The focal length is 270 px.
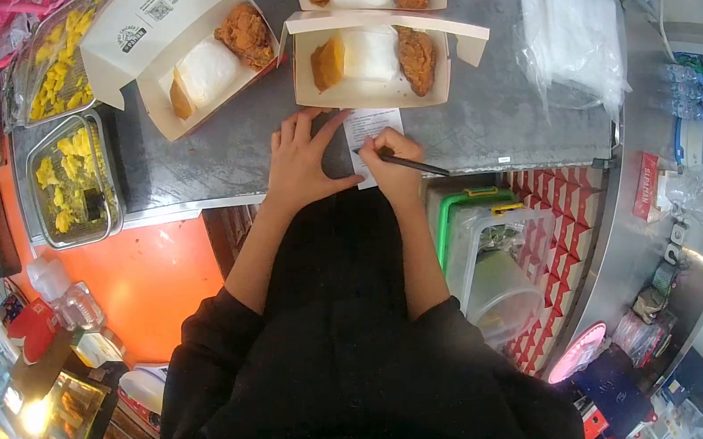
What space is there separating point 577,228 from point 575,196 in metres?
0.102

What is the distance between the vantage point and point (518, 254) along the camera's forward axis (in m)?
0.998

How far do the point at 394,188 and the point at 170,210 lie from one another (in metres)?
0.346

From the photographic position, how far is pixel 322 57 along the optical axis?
0.293 metres

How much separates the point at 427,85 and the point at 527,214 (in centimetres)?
69.7

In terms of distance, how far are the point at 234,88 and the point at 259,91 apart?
0.136ft

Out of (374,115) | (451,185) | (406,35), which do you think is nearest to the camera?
(406,35)

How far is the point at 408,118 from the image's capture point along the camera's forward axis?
13.94 inches

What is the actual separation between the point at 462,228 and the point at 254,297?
78.0 cm

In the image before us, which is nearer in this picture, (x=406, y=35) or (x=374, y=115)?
(x=406, y=35)

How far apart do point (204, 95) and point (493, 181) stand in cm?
121.0

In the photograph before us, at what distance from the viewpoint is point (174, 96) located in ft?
0.943

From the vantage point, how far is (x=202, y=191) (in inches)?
14.30

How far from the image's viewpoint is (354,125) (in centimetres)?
35.2

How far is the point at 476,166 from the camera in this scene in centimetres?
38.8

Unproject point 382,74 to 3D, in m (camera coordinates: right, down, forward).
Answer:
(0.037, -0.175, 0.297)

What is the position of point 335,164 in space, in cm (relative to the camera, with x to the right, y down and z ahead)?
(-2.2, -7.3, 35.6)

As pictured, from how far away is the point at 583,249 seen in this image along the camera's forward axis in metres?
0.640

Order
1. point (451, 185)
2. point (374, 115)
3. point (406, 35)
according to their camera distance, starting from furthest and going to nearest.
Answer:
1. point (451, 185)
2. point (374, 115)
3. point (406, 35)

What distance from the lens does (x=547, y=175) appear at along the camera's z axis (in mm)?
790

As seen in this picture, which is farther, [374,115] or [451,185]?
[451,185]

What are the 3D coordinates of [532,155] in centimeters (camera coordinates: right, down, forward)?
(31.1, -10.9, 38.6)
